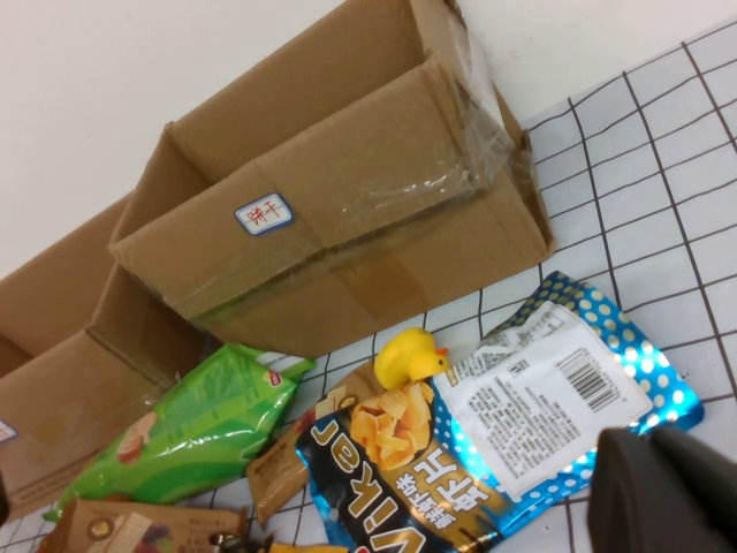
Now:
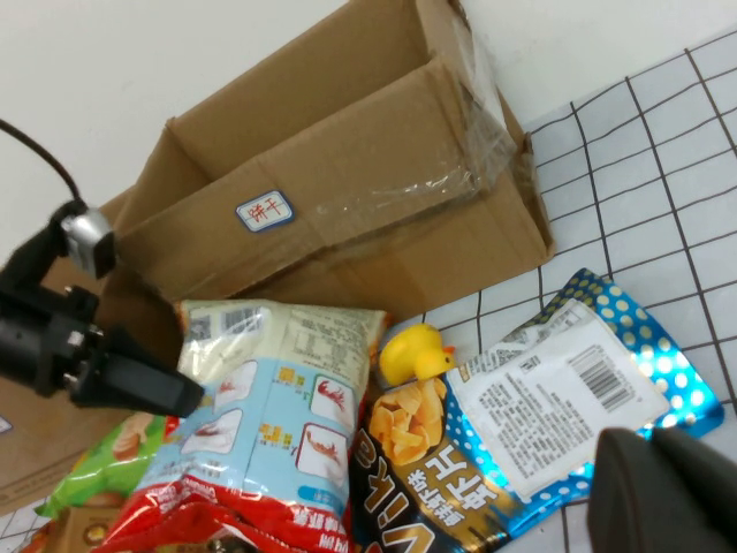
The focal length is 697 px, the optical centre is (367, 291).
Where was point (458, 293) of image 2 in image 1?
[460, 291]
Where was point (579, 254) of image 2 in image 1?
[579, 250]
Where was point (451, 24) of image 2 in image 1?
[447, 23]
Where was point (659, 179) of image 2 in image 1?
[658, 173]
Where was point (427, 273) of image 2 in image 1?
[428, 272]
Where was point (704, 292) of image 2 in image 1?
[705, 286]
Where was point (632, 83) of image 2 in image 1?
[630, 78]
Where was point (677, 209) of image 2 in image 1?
[677, 203]
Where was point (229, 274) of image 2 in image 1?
[230, 277]
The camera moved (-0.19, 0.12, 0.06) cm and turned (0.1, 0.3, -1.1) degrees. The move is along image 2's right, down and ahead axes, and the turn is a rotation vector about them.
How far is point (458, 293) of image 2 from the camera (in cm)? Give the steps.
Same point in image 1: (460, 291)
Lens distortion: small
With the camera's turn undone = (460, 291) rotated by (-0.1, -0.3, 1.1) degrees = (456, 294)
Disparity in x = 456 - 458 = -2 px, too small to triangulate
Depth ≈ 54.1 cm
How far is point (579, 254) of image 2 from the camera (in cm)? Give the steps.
Same point in image 1: (579, 250)
Lens distortion: small
With the camera's turn undone = (579, 250) rotated by (-0.1, -0.3, 1.1) degrees = (576, 255)
Disparity in x = 576 - 579 = -3 px, too small to triangulate
Depth ≈ 50.6 cm
